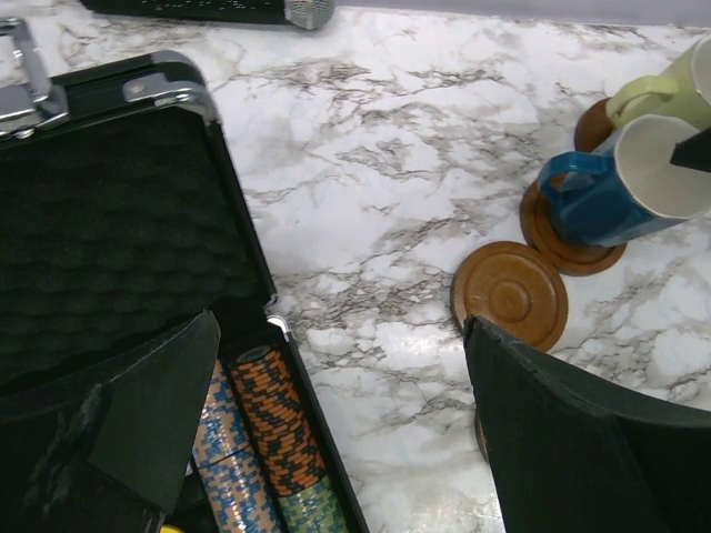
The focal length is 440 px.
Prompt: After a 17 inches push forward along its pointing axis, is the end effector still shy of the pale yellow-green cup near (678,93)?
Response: no

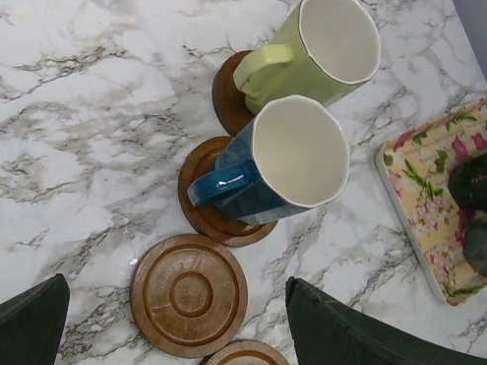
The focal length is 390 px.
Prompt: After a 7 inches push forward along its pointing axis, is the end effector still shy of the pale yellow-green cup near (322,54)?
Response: yes

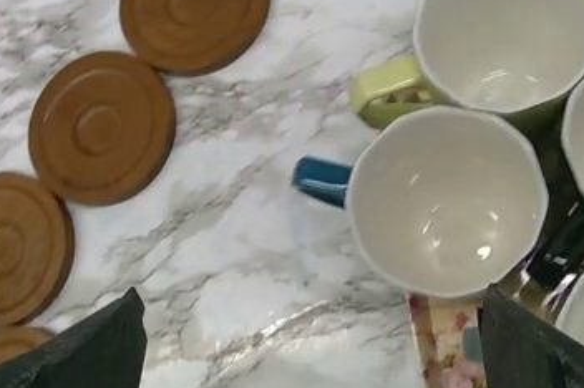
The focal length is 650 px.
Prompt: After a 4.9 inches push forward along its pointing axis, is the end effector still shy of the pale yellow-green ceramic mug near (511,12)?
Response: yes

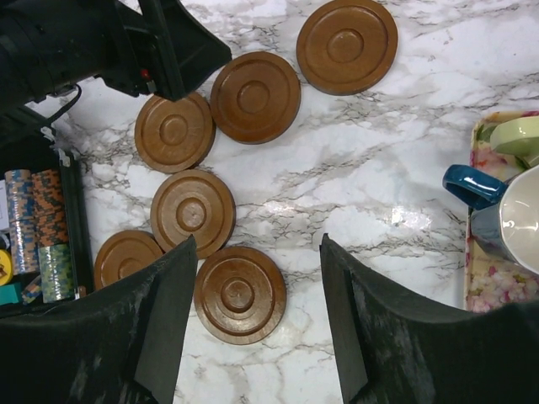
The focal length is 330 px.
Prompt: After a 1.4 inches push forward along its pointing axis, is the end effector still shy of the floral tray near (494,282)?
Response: yes

